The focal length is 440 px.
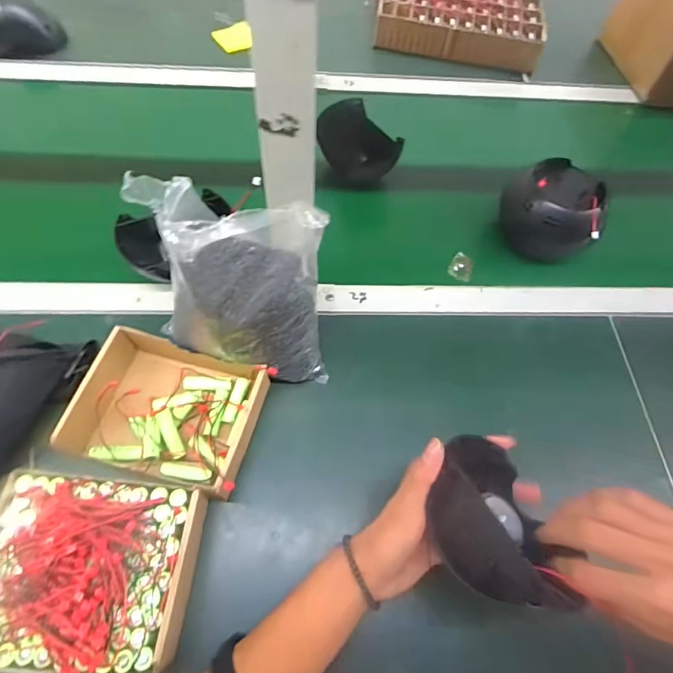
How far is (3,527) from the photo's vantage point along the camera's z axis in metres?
0.360

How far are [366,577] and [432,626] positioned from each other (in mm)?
108

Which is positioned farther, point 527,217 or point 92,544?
point 527,217

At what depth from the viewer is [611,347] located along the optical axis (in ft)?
1.818

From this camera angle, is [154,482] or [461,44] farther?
[461,44]

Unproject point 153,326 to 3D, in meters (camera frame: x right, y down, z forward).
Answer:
(-0.226, -0.012, 0.543)

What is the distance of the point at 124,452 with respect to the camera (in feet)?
1.402

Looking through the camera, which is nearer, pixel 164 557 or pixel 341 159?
pixel 164 557

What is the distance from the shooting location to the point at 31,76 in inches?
29.83

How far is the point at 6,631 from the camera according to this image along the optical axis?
0.329 metres

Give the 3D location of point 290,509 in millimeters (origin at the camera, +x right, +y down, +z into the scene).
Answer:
(-45, 171, 434)

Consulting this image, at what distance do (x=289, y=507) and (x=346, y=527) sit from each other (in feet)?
0.194

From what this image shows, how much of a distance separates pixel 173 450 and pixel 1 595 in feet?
0.529

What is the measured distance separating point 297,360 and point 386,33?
676 millimetres

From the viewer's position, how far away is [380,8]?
2.591 ft

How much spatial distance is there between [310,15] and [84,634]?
440 mm

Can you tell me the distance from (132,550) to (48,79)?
817mm

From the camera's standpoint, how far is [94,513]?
13.99 inches

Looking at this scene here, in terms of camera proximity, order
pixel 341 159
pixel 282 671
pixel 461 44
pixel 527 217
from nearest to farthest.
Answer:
pixel 282 671 < pixel 527 217 < pixel 341 159 < pixel 461 44

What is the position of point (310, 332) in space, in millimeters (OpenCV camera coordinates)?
(-26, -4, 454)

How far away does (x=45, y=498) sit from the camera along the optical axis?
360mm

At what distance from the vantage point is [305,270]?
1.262ft

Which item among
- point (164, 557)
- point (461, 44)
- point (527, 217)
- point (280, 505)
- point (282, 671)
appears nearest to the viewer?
point (282, 671)
